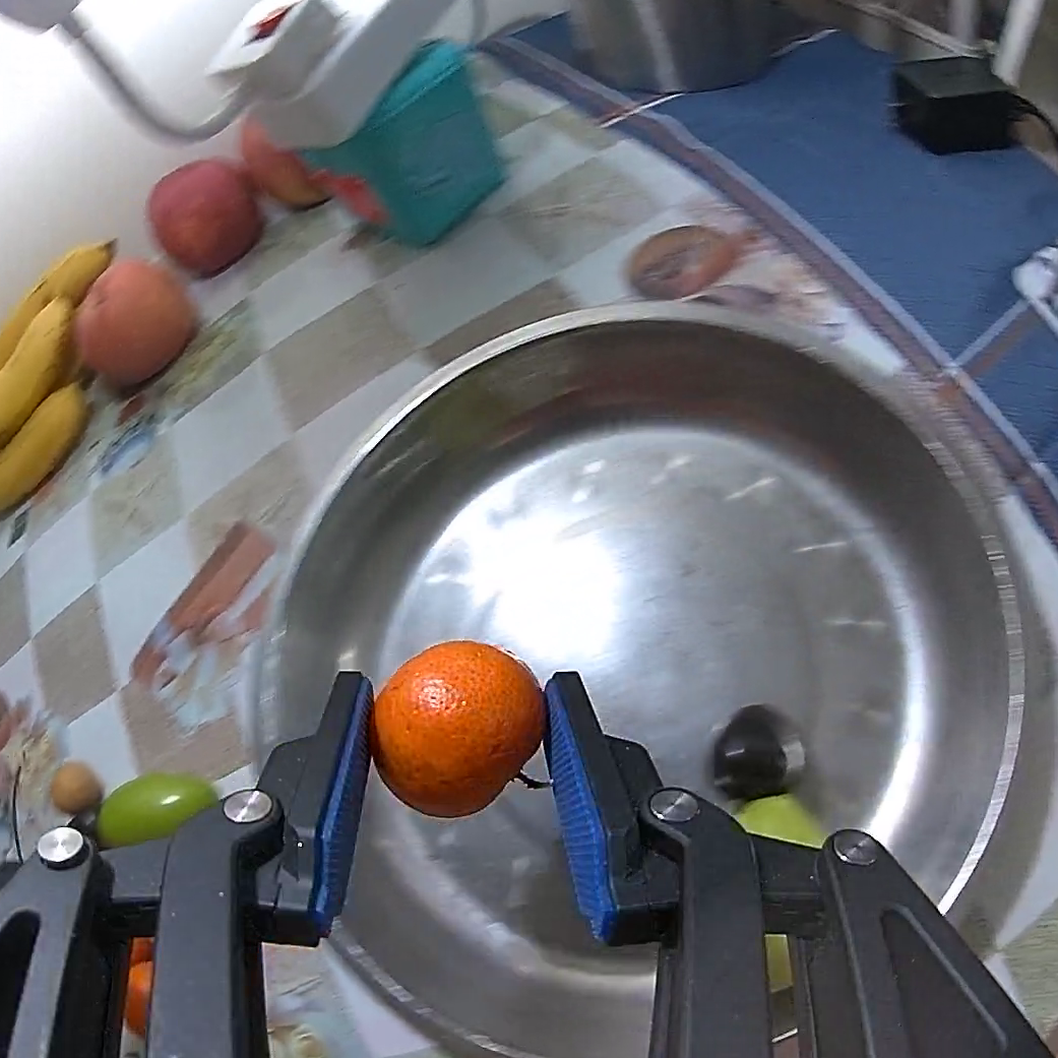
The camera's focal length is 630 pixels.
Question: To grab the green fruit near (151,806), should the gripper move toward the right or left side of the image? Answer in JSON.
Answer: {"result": "left"}

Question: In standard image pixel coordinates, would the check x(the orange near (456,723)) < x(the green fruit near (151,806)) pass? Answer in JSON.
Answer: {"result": "no"}

